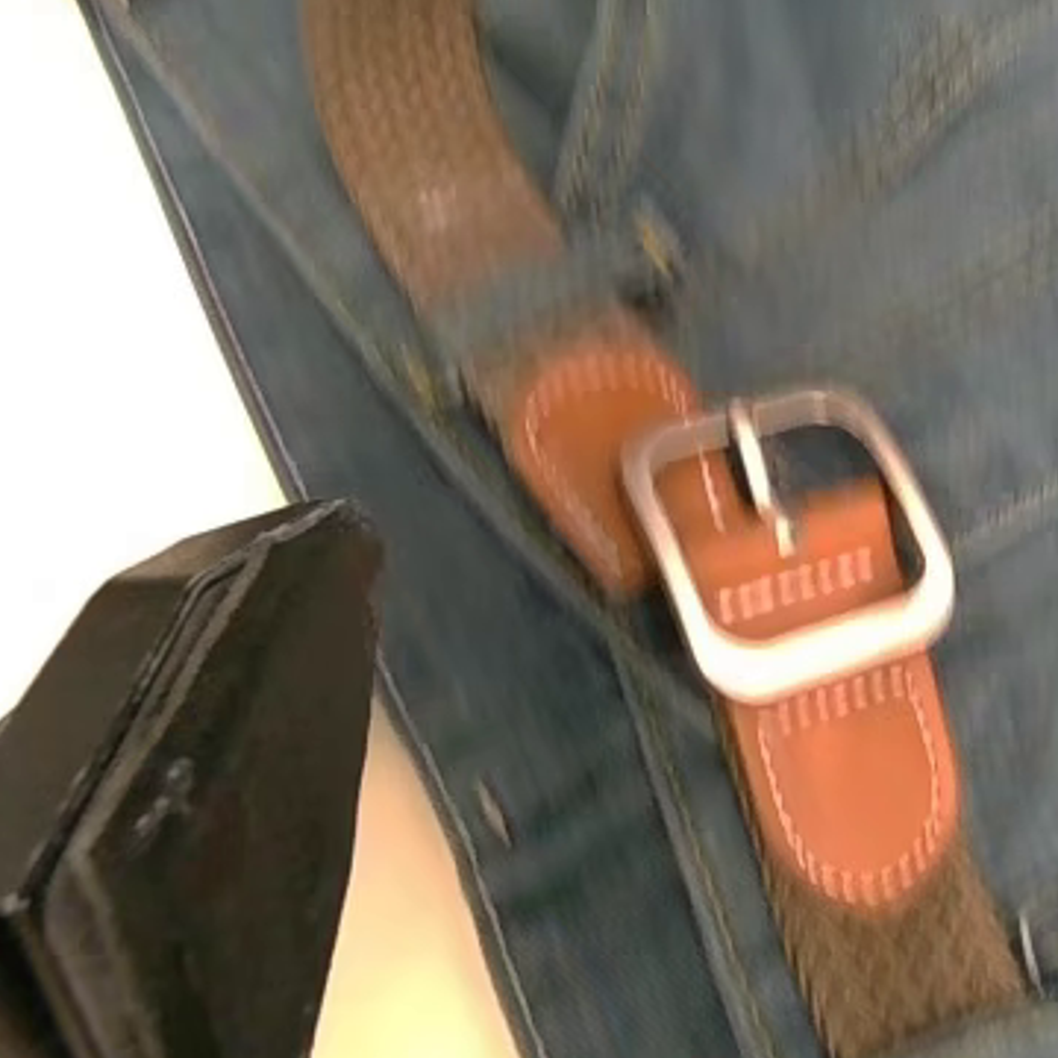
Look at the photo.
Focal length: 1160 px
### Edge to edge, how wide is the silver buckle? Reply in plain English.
Side to side, the width of the silver buckle is about 42 mm.

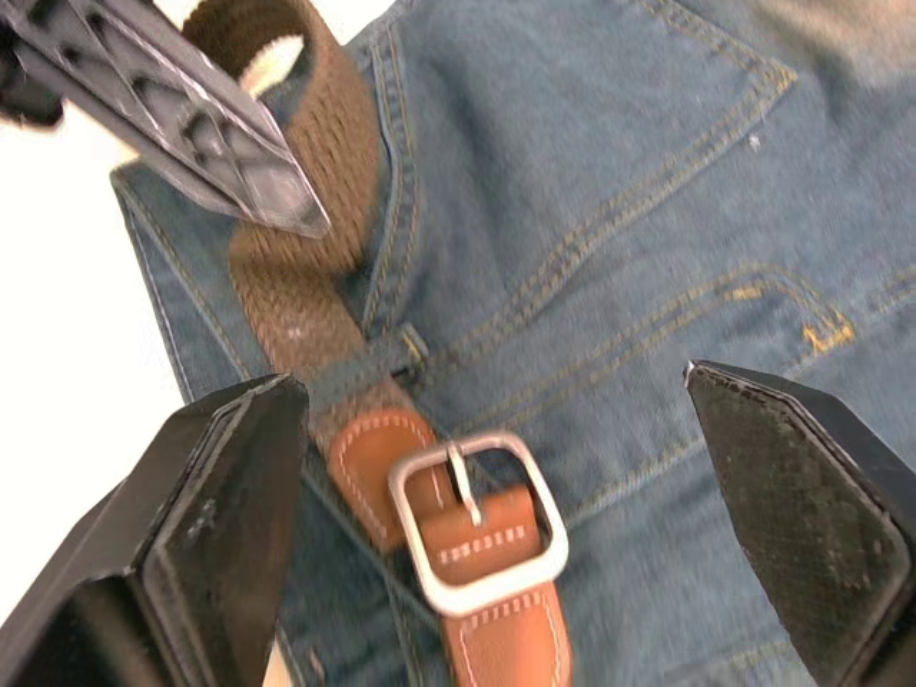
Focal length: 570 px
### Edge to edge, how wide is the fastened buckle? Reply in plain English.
Side to side, the width of the fastened buckle is about 42 mm.

